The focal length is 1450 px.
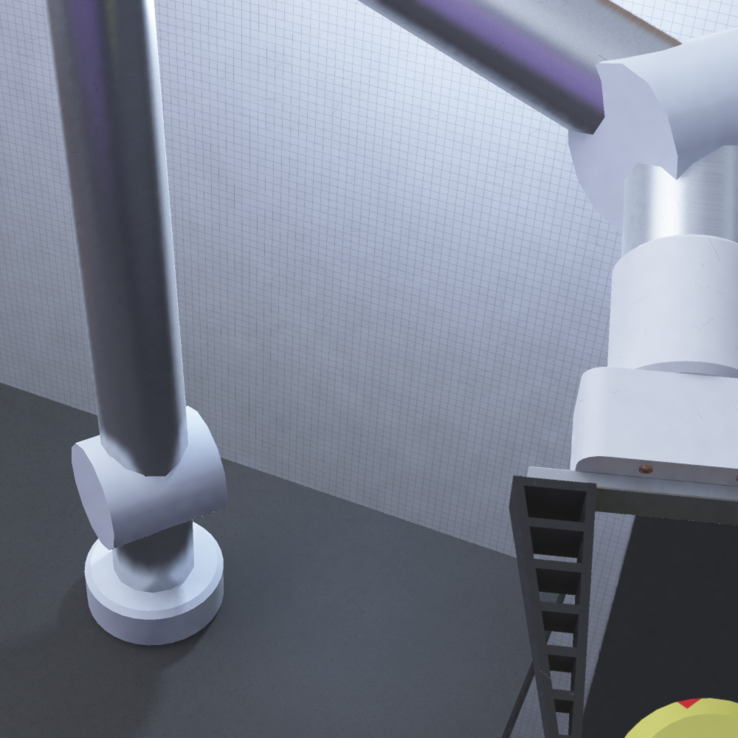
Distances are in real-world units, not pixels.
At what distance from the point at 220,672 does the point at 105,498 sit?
0.516 ft

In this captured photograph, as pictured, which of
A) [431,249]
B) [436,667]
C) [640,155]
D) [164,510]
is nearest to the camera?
[640,155]

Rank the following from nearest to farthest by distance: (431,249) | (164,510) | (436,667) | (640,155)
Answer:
1. (640,155)
2. (164,510)
3. (436,667)
4. (431,249)

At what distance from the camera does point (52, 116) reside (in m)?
1.42

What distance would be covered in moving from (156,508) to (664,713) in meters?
0.52

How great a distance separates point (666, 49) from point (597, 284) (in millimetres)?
714

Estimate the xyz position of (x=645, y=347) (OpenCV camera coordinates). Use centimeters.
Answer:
(10.1, -0.8, 52.9)

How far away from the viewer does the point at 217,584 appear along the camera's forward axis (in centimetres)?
97.4

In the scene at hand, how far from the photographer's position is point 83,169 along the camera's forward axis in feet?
2.51

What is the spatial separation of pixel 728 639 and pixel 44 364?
984 mm

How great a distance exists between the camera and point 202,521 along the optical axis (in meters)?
1.06

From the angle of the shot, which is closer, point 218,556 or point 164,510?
point 164,510

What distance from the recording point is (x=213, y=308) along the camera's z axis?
1.50 metres

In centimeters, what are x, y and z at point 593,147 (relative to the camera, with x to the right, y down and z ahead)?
(9.3, -9.2, 60.1)

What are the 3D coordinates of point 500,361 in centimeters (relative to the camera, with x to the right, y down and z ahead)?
(12.6, -0.7, 139.0)

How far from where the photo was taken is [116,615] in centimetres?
95.4

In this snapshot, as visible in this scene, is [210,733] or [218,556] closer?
[210,733]

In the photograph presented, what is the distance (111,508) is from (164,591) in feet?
0.34

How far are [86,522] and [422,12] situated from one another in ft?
1.85

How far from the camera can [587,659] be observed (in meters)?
1.61

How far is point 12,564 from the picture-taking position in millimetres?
1017

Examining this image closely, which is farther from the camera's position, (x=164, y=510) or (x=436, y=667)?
(x=436, y=667)

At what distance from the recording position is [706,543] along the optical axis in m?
2.09
